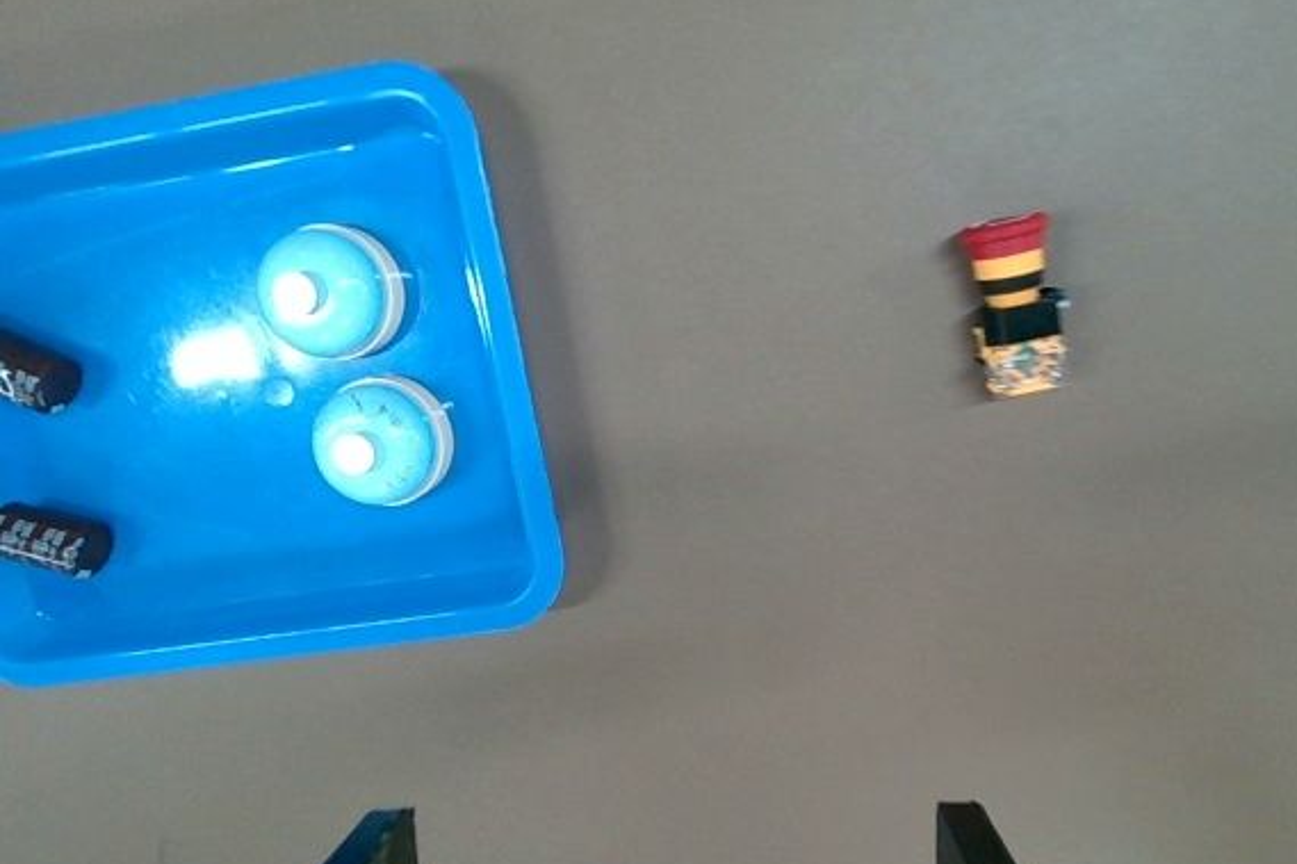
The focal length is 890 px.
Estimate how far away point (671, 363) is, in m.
0.43
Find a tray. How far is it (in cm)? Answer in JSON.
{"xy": [229, 577], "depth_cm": 47.4}
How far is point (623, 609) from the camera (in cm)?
46.4
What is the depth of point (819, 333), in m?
0.42
